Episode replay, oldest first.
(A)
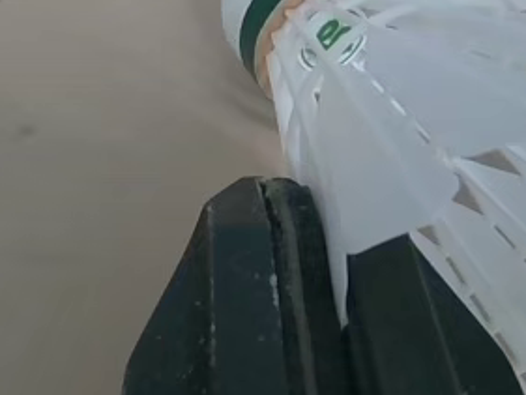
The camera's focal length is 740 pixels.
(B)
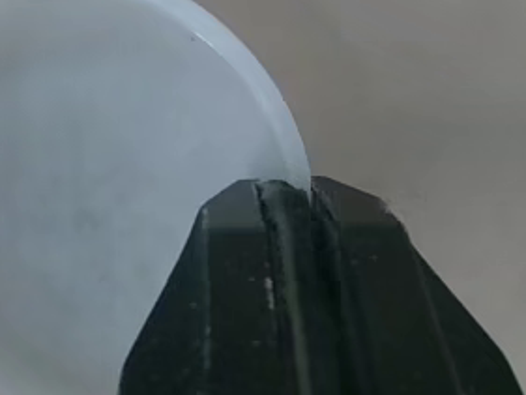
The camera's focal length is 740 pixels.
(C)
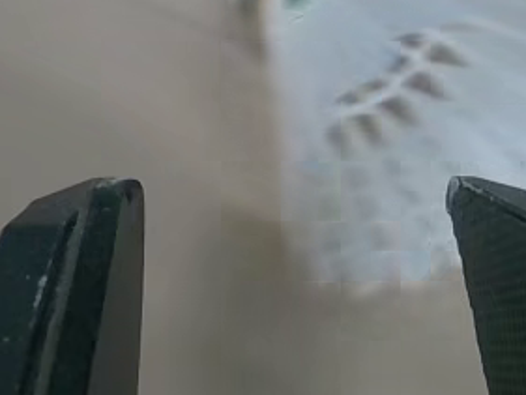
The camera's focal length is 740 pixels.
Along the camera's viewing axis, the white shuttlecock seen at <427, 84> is 7.1 in out.
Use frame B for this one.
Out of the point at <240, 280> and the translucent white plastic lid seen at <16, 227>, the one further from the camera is the translucent white plastic lid seen at <16, 227>.
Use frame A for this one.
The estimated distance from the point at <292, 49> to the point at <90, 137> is 1.4 in.
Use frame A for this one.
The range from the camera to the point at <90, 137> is 4.6 in.
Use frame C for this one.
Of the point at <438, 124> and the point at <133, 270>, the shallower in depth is the point at <133, 270>.
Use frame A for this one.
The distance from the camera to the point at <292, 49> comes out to 4.4 in.
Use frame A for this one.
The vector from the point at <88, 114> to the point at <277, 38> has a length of 1.3 in.
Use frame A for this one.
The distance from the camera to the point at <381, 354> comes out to 2.5 in.
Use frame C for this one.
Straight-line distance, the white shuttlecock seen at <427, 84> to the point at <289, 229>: 2.3 in.
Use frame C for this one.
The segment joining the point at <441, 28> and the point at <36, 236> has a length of 5.3 in.
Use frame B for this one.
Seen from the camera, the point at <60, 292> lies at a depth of 4.3 in.
